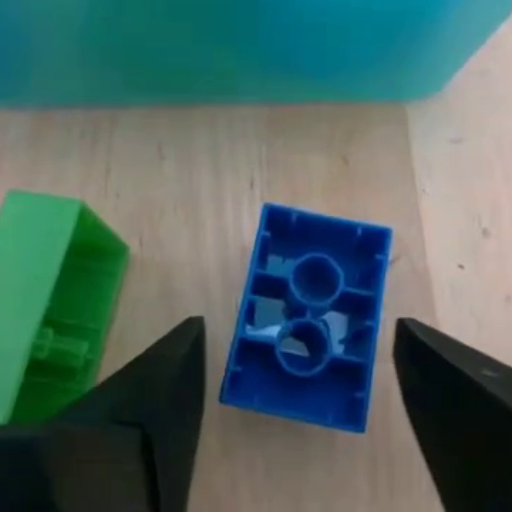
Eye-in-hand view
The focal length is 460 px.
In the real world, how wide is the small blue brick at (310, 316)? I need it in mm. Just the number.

30

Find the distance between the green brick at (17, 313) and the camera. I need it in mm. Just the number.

93

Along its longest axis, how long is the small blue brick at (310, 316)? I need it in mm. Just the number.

46

